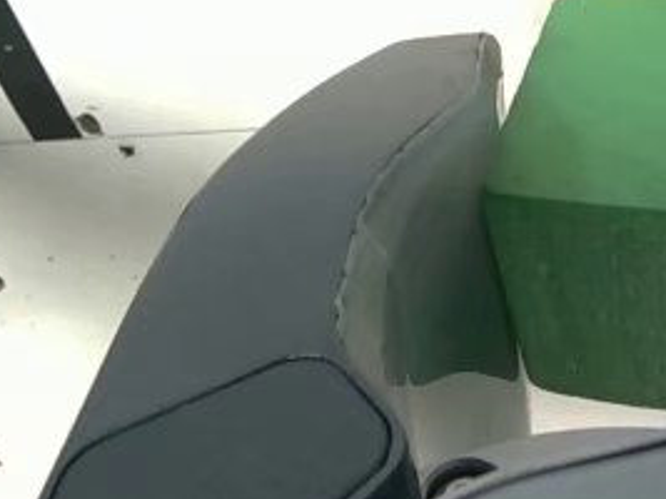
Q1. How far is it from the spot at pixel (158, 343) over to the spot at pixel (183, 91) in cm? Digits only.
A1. 22

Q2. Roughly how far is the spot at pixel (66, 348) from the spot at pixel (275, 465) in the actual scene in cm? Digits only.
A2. 35

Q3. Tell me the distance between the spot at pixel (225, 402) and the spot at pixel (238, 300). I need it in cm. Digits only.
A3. 1

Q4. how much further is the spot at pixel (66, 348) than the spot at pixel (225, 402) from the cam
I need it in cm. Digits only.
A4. 33

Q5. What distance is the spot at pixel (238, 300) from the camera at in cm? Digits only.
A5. 9

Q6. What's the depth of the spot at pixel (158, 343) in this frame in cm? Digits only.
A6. 9

